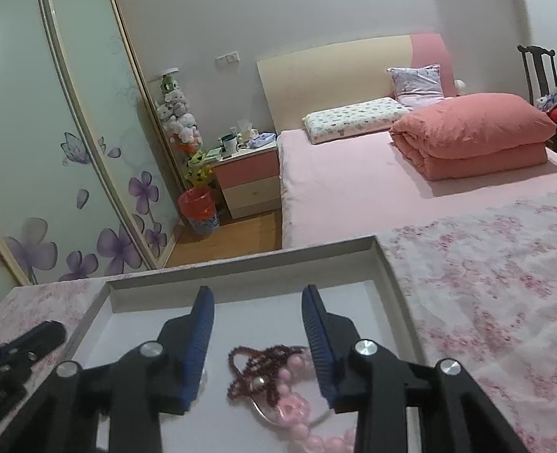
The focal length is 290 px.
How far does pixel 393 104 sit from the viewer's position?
166.0 cm

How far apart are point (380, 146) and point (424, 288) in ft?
4.290

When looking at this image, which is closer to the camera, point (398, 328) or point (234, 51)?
point (398, 328)

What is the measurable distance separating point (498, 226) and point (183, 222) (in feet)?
7.144

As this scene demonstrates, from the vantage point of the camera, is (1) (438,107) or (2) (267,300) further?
(1) (438,107)

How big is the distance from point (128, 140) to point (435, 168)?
171.5 centimetres

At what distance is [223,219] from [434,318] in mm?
2008

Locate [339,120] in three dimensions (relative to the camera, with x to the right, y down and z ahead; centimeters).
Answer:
(37.6, -63.7, 164.5)

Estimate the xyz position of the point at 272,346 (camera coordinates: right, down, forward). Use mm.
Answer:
(-4, 101, 230)

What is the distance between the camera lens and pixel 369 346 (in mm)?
78

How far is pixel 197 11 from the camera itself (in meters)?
1.620

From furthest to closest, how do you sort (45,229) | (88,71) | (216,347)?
(88,71) → (45,229) → (216,347)

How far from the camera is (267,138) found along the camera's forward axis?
192.1 centimetres

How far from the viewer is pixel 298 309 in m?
0.258

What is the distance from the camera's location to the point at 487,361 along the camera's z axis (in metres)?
0.155

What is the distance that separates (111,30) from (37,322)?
2087 millimetres

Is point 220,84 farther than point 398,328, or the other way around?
point 220,84

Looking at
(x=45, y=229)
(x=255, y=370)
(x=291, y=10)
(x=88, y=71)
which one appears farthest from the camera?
(x=291, y=10)

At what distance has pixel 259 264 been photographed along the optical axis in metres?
0.291

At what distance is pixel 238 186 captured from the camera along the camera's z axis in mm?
1959

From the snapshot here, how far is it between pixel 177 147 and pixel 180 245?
71.4 centimetres

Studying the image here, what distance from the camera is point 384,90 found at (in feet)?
6.005

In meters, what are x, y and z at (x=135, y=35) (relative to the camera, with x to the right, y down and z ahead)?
(-1.071, -1.473, 1.671)
